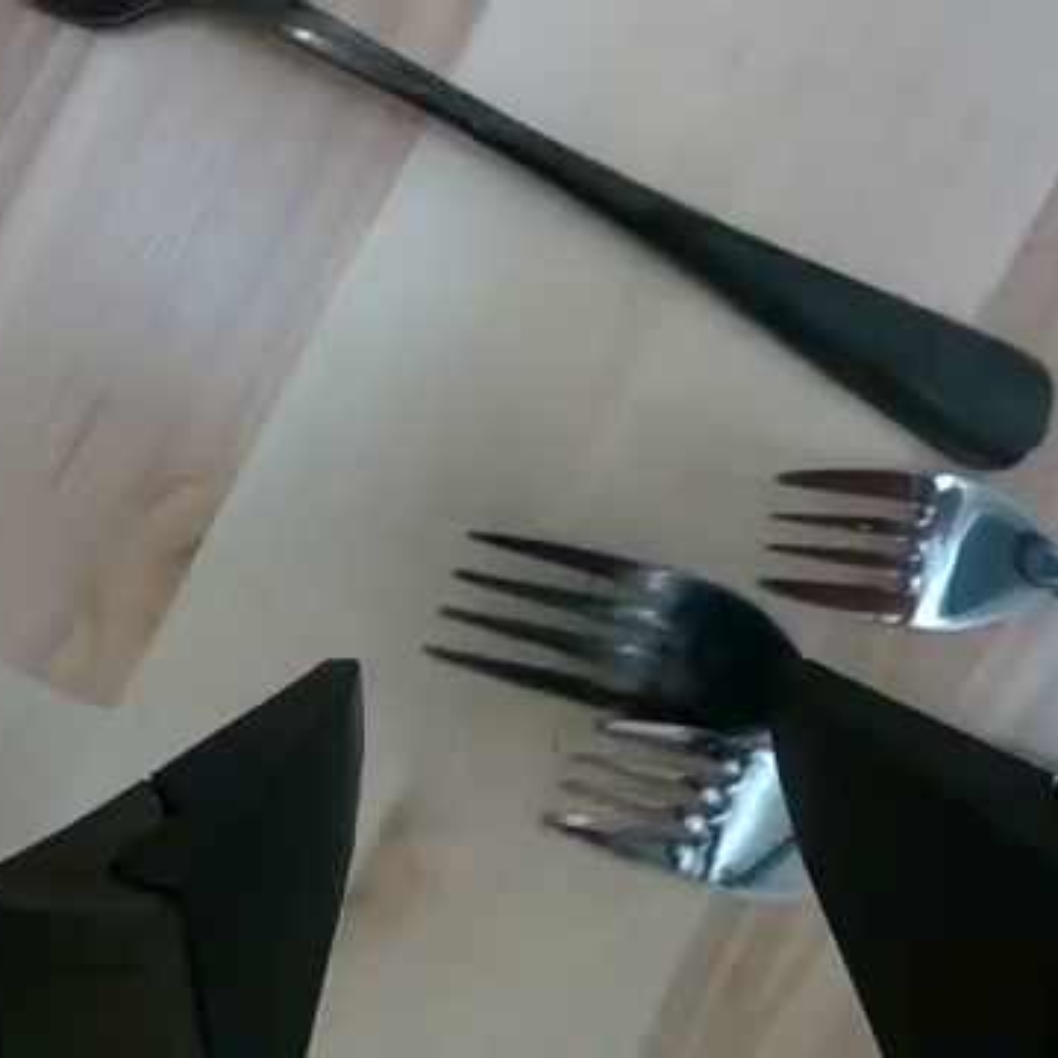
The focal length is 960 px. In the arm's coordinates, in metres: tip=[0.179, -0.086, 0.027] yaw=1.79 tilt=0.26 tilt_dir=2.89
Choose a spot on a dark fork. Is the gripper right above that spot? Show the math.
Dark fork: at (606, 624)
Where the gripper would land: (524, 638)
Gap right in the image: about 0.013 m
Gap up in the image: about 0.001 m
Image right, in the arm's axes = (cos(yaw), sin(yaw)) = (cos(1.79), sin(1.79)) = (-0.217, 0.976)
Image up, in the arm's axes = (-sin(yaw), cos(yaw)) = (-0.976, -0.217)
Move = gap right * image right + gap up * image up = 0.013 * (-0.217, 0.976) + 0.001 * (-0.976, -0.217) = (-0.004, 0.012) m
Target = tip + move = (0.179, -0.086) + (-0.004, 0.012) = (0.175, -0.074) m
Length of the move = sqrt((-0.004)^2 + 0.012^2) = 0.013 m
Lined up (within 0.02 m)? 0.013 < 0.02, so yes
